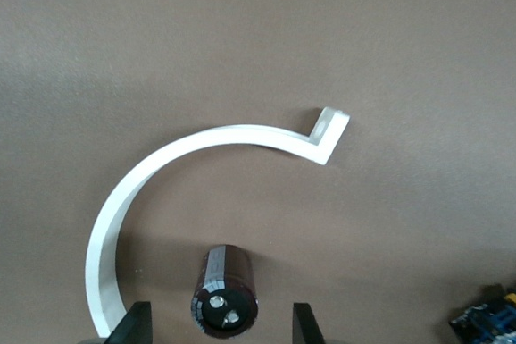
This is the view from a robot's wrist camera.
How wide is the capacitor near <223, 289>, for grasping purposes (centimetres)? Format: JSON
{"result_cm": 2.6}

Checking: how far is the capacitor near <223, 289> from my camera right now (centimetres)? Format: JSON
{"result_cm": 14.9}

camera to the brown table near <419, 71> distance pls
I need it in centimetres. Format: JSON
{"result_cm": 17.5}

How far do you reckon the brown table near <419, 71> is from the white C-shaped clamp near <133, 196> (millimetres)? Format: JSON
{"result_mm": 158}

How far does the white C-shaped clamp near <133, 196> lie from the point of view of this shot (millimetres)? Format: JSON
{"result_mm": 172}

